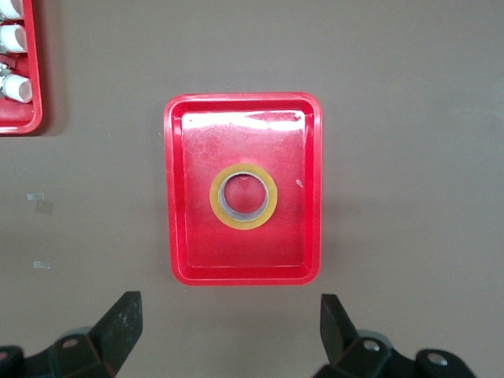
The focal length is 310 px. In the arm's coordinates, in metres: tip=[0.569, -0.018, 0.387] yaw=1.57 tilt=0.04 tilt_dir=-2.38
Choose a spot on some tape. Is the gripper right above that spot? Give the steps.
Tape: at (240, 220)
Where the gripper would land: (251, 203)
Gap right in the image ~ -0.017 m
Gap up in the image ~ -0.022 m
Image right, in the arm's axes = (cos(yaw), sin(yaw)) = (cos(1.57), sin(1.57)) = (0.001, 1.000)
Image up, in the arm's axes = (-sin(yaw), cos(yaw)) = (-1.000, 0.001)
Move = gap right * image right + gap up * image up = -0.017 * (0.001, 1.000) + (-0.022) * (-1.000, 0.001) = (0.022, -0.017) m
Target = tip + move = (0.569, -0.018) + (0.022, -0.017) = (0.591, -0.035) m
Distance to move = sqrt(0.022**2 + (-0.017)**2) = 0.028 m
Lined up (within 0.02 m)? 0.028 >= 0.02, so no
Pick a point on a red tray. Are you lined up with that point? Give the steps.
Red tray: at (260, 139)
Where the gripper would land: (251, 203)
Gap right in the image ~ 0.017 m
Gap up in the image ~ 0.114 m
Image right, in the arm's axes = (cos(yaw), sin(yaw)) = (cos(1.57), sin(1.57)) = (0.001, 1.000)
Image up, in the arm's axes = (-sin(yaw), cos(yaw)) = (-1.000, 0.001)
Move = gap right * image right + gap up * image up = 0.017 * (0.001, 1.000) + 0.114 * (-1.000, 0.001) = (-0.114, 0.017) m
Target = tip + move = (0.569, -0.018) + (-0.114, 0.017) = (0.455, -0.001) m
Distance to move = sqrt((-0.114)**2 + 0.017**2) = 0.115 m
Lined up (within 0.02 m)? 0.115 >= 0.02, so no
